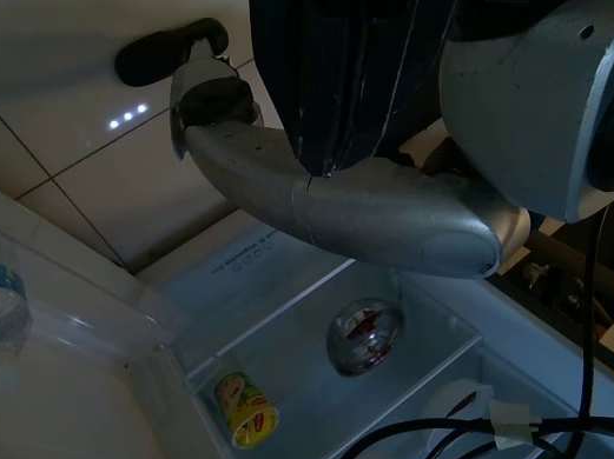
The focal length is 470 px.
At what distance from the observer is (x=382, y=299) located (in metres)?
0.850

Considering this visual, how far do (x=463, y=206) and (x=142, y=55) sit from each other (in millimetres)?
582

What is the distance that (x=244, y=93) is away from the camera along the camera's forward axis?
517mm

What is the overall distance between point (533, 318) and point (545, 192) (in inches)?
16.99

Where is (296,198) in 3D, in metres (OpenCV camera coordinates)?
(-0.009, -0.025, 0.377)

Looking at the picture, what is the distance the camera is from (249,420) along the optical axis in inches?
27.52

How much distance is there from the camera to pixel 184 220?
0.887 meters

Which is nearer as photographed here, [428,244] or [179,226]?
[428,244]

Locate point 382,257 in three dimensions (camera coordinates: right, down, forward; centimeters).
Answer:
(5.7, 2.1, 36.0)

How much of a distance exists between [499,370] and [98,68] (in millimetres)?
768

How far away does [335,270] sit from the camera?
2.516 ft

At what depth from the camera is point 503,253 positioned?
318 mm

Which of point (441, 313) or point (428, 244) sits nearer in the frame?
point (428, 244)

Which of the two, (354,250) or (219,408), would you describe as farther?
(219,408)

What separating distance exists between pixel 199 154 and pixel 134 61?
33.6 cm

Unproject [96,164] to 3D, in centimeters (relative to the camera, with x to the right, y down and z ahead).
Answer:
(-34.8, -10.8, 75.5)

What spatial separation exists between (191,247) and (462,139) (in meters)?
0.665

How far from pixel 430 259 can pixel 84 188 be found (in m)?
0.632

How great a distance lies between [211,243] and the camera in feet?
2.874

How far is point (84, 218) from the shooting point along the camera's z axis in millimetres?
789

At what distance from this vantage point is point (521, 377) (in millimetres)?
701
